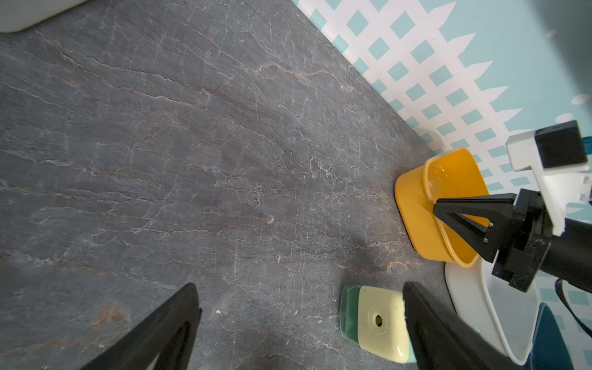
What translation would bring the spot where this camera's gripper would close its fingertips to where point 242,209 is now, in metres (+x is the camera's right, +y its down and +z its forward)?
(-0.058, -0.021, 0.119)

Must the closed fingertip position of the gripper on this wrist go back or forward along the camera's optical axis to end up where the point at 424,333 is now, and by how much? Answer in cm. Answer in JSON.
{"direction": "back", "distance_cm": 1.8}

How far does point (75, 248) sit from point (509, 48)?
589 millimetres

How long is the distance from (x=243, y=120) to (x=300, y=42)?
18.5 centimetres

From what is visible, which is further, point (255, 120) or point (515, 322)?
point (515, 322)

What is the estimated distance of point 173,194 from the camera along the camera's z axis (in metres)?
0.185

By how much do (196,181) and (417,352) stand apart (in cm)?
19.6

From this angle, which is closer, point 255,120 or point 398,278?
point 255,120

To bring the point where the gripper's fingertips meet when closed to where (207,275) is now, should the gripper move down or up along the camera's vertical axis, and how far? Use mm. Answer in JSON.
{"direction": "down", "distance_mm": 29}

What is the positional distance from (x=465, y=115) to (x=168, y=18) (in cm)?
54.4

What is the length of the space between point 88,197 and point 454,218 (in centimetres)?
38.1

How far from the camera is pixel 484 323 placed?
0.326 metres

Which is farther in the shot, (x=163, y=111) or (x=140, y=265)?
(x=163, y=111)

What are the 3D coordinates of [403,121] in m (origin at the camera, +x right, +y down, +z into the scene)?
(0.227, -0.119, 0.449)

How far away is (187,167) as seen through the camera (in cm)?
19.7

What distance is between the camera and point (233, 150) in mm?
226

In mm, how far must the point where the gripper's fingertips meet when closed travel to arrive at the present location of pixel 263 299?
128

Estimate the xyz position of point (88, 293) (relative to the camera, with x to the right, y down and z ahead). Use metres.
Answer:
(-0.145, 0.074, 0.142)

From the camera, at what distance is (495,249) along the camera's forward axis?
0.775ft

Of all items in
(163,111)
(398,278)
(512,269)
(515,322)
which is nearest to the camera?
(163,111)

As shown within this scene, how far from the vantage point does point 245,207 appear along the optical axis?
21.7cm

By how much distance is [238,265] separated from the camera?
0.198 meters

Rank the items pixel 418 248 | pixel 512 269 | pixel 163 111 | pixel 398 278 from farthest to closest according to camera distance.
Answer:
pixel 418 248
pixel 398 278
pixel 512 269
pixel 163 111

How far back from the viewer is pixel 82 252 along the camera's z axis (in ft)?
0.479

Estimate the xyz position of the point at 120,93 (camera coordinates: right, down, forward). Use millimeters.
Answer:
(-158, -71, 183)

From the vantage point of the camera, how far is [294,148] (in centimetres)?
27.2

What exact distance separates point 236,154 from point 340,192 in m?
0.151
